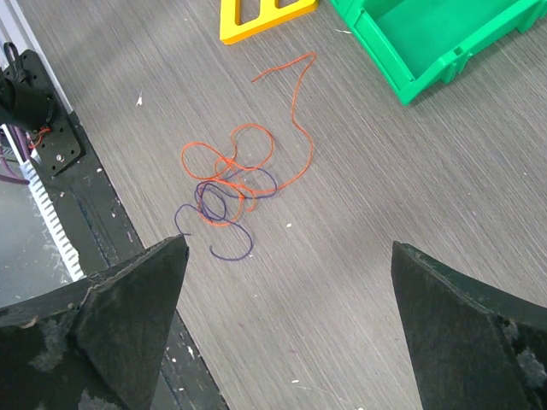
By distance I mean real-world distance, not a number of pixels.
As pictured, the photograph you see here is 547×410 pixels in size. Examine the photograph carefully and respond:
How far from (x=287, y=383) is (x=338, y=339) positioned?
3.31 inches

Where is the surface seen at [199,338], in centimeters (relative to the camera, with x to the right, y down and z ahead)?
(-9.5, 17.3, 48.3)

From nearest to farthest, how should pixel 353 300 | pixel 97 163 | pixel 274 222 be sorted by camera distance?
pixel 353 300 < pixel 274 222 < pixel 97 163

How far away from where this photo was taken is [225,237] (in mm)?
477

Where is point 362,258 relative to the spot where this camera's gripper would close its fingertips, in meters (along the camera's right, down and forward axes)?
(0.097, 0.044, 0.270)

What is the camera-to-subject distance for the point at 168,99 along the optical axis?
513mm

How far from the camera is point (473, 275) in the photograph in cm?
38.2

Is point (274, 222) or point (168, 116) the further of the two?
point (168, 116)

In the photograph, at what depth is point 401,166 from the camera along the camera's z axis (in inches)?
16.14

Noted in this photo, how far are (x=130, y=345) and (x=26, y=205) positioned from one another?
592 mm

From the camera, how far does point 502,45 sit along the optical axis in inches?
14.96

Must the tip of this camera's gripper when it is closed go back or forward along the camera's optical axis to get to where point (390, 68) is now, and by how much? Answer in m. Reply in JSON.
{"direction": "forward", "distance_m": 0.232}

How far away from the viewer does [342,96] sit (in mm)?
435

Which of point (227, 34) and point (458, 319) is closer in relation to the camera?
point (458, 319)

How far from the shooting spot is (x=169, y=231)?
1.655ft

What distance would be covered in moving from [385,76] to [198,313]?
36.5cm

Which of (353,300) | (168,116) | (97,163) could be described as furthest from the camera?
(97,163)

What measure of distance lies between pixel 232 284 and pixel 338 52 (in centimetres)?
31.3

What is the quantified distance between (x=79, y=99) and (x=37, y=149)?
9.8 cm

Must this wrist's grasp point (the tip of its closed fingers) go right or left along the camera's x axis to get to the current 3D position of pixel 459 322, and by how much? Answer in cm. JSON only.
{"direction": "right", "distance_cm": 4.0}

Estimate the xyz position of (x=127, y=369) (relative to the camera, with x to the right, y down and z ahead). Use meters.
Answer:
(-0.040, 0.045, 0.102)

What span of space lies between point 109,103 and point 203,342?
1.186ft

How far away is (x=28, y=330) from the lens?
0.213ft

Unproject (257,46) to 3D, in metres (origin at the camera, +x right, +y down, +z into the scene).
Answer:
(-0.020, -0.202, 0.473)

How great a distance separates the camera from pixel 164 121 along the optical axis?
0.514 m

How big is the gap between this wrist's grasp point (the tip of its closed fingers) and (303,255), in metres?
0.298

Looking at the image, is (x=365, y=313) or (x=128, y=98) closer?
(x=365, y=313)
